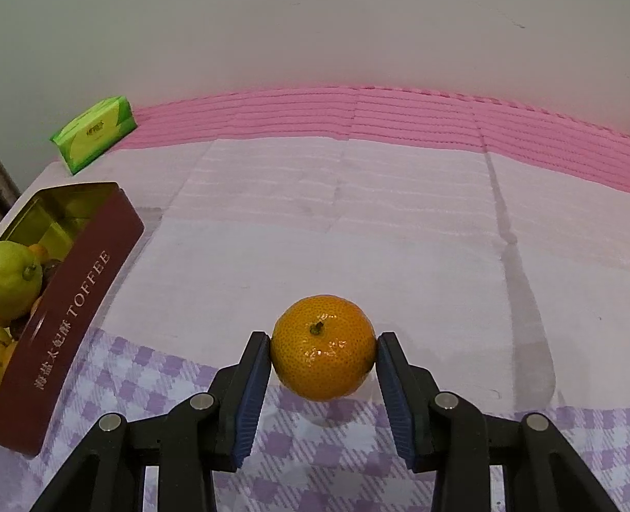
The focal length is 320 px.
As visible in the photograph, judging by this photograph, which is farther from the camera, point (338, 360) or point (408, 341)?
point (408, 341)

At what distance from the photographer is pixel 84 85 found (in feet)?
1.431

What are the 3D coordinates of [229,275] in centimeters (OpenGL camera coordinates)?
(-5.8, -1.3, -20.9)

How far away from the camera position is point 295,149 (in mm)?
301

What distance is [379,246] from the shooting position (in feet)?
0.693

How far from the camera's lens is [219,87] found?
427 millimetres

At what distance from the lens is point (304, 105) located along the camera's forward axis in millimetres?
366

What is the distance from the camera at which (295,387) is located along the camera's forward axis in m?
0.104

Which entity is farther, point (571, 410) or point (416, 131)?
point (416, 131)

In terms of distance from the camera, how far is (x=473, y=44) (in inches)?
11.75

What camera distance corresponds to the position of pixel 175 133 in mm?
372

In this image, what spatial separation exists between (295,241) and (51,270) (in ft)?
0.729

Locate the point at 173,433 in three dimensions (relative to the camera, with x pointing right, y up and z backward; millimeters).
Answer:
(-35, -43, -63)

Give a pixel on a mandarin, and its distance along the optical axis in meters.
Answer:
(325, 354), 0.100 meters

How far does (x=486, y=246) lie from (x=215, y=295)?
0.188 metres

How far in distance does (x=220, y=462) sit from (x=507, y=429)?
0.075 m

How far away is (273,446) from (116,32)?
1.981 feet

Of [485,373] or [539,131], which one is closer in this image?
[485,373]
